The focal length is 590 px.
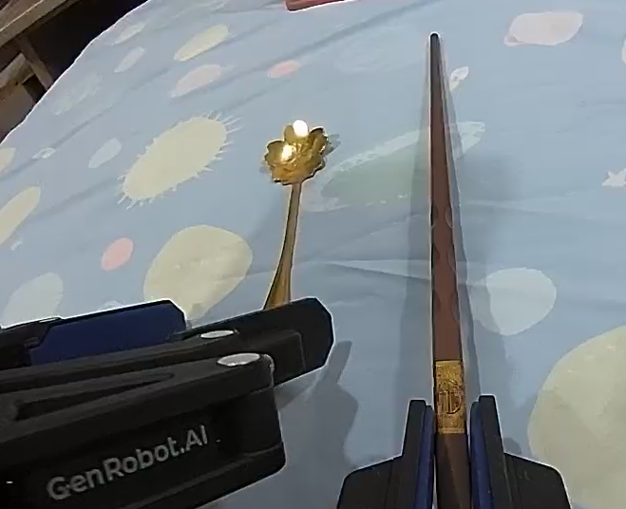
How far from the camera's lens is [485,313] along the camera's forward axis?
0.157m

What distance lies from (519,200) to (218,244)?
11.5cm

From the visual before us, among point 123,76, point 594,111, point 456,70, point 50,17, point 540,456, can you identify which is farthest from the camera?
point 50,17

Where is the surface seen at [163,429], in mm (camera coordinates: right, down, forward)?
(-24, 26, 87)

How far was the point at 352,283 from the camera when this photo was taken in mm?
187

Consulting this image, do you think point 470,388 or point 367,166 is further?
point 367,166

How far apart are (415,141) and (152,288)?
0.118 meters

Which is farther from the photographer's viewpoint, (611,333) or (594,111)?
(594,111)

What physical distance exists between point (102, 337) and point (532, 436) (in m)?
0.130

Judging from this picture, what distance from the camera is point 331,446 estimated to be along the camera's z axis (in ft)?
0.494

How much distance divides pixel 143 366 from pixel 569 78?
19.7cm

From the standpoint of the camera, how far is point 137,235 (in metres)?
0.261

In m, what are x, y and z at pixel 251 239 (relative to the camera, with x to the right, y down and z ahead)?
(-0.024, -0.006, 0.224)

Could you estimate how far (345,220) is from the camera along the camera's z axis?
0.209 meters

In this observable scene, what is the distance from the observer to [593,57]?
220mm

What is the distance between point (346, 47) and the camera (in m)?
0.305

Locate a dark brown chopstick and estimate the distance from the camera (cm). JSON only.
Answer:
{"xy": [444, 254], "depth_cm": 15.6}

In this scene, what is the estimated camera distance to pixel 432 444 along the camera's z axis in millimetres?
103
